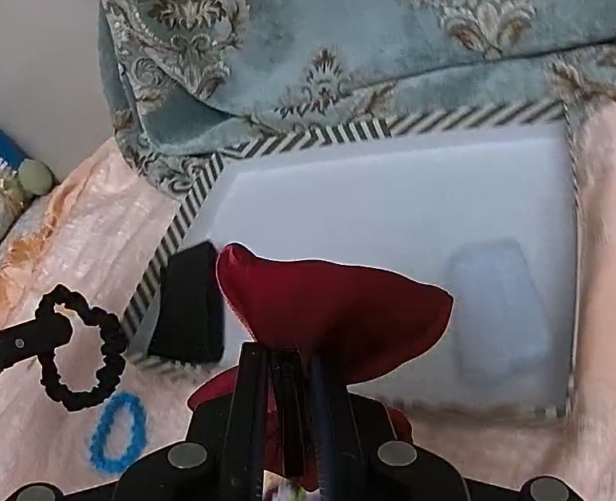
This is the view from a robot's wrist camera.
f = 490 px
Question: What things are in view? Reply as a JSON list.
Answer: ["red bow", "black scrunchie", "blue scrunchie", "black folded cloth", "pale folded cloth", "white tray with striped edges", "teal patterned fabric", "peach fabric", "gripper"]

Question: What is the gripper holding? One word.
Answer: Bow

Question: please estimate depth for the scrunchie near x=83, y=347
(in millimeters) Roughly is fine.
Answer: Estimated at 409 millimetres.

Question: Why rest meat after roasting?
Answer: Resting helps the meat hold on to more of its juices when it is cut.

Question: Tell me the distance between the camera and the spot at pixel x=510, y=289. (in millimeters) Roughly is fine.
Answer: Somewhere near 248 millimetres.

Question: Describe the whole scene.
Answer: A gripper holds a dark red bow in front of a white tray with a striped border. A black item and a pale item lie in the tray, while a black and a blue scrunchie sit to its left on peach fabric. Teal fabric with an ornate pattern lies behind the tray.

